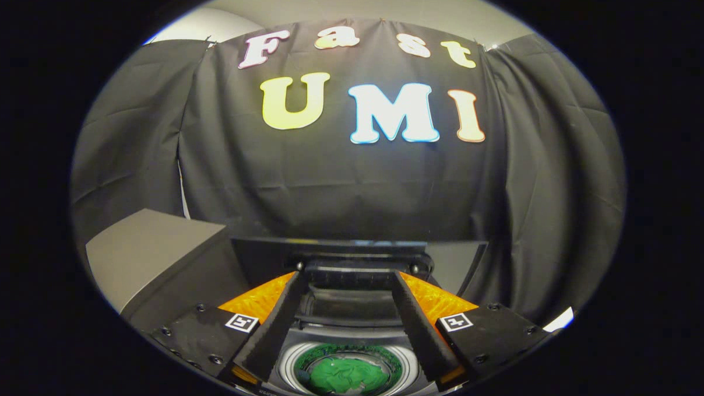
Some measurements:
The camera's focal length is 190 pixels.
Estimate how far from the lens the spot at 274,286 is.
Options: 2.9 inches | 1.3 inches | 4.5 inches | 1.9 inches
4.5 inches

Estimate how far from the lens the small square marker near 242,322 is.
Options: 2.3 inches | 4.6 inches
2.3 inches

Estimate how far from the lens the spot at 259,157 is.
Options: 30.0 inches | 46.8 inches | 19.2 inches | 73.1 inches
30.0 inches

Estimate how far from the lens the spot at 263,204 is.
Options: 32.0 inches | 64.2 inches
32.0 inches

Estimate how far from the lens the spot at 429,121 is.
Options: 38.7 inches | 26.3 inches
26.3 inches

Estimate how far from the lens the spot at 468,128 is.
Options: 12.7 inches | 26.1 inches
26.1 inches

